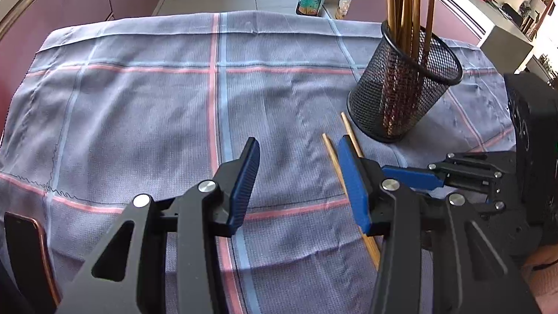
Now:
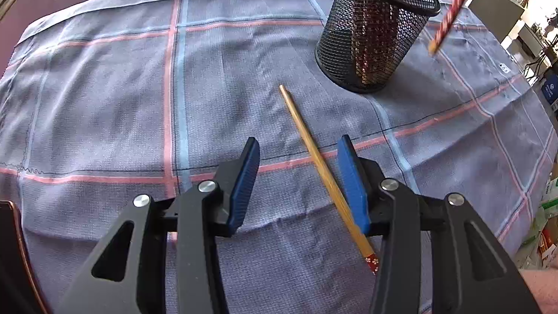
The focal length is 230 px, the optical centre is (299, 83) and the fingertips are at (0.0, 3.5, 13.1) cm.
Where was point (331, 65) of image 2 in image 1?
[361, 116]
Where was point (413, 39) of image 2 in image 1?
[435, 99]
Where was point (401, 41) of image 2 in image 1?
[424, 100]
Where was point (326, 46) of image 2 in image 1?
[358, 99]
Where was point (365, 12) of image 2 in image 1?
[397, 72]
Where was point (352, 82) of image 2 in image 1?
[379, 132]
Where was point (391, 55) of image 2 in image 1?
[414, 112]
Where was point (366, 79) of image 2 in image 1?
[391, 131]
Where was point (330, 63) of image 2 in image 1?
[360, 115]
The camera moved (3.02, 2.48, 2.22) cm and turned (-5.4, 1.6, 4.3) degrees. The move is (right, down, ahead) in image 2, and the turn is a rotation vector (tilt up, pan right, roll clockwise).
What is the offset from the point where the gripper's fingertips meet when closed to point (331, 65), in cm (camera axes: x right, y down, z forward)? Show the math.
Match in image 1: (361, 116)
Lens distortion: too large to triangulate
Estimated depth ≈ 20.5 cm
Right of the camera = (x − centre x) × depth / focal length = (331 − 299) × 20.5 / 230 = 2.9 cm
Down from the camera = (y − centre y) × depth / focal length = (65 − 83) × 20.5 / 230 = -1.6 cm
From the fingertips = (right, down, depth) − fingertips = (2.9, -1.6, 20.5) − (0.0, 3.5, 13.1) = (2.9, -5.1, 7.4) cm
Between the fingers? no
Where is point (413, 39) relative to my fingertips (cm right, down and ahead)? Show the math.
Match in image 1: (435, 99)
Lens distortion: too large to triangulate
Estimated depth ≈ 16.9 cm
Right of the camera ≈ 9.4 cm
Down from the camera ≈ -3.6 cm
From the fingertips = (right, down, depth) − fingertips = (9.4, -3.6, 16.9) − (0.0, 3.5, 13.1) = (9.4, -7.1, 3.8) cm
Between the fingers? no
